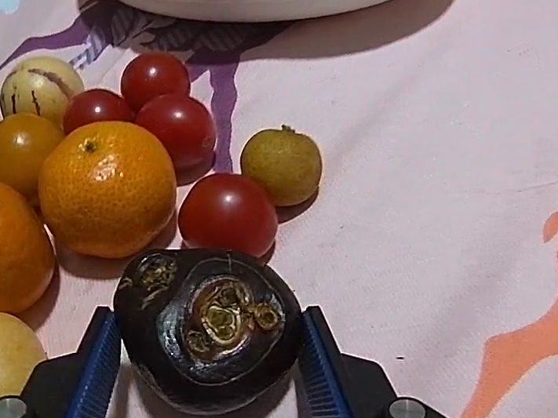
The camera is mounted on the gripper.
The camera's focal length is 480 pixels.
Would a small pan to the left move the small orange at (x=109, y=184) closer to the edge of the picture?
No.
Seen from the camera, does reaching the small orange at (x=109, y=184) from its left put the hand between the shrivelled dark brown fruit at (x=209, y=322) and the small orange at (x=109, y=184)?
No.
Reading the photo as a north-up map, which of the small orange at (x=109, y=184) or the shrivelled dark brown fruit at (x=209, y=322) would you reach first when walking in from its southern edge?
The shrivelled dark brown fruit.
Calling sorted(objects, key=lambda o: o.y) on pixel coordinates with y pointing down, which is first, the shrivelled dark brown fruit at (x=209, y=322) or the small orange at (x=109, y=184)?
The small orange.
